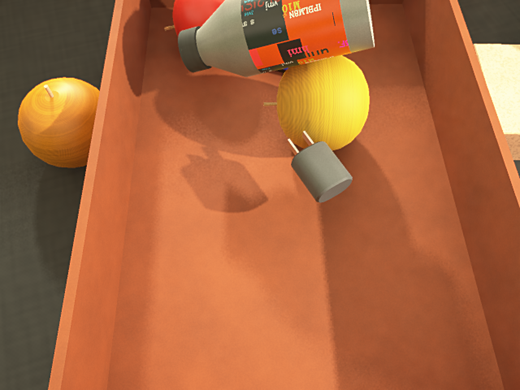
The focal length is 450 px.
3D distance between the bottle at column 276, row 35 and the plug at column 319, row 170: 90 mm
sensor-to-plug at column 319, row 170 distance: 291 mm
estimated 3D distance, point column 218, row 92 to point column 273, row 126: 59 mm
